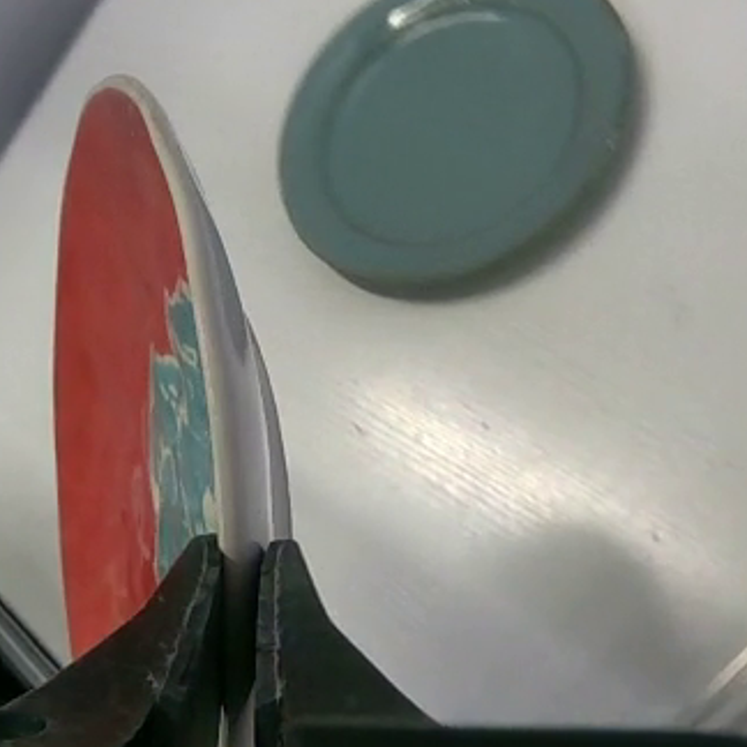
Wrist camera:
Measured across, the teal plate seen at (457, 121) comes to 8.4 inches.
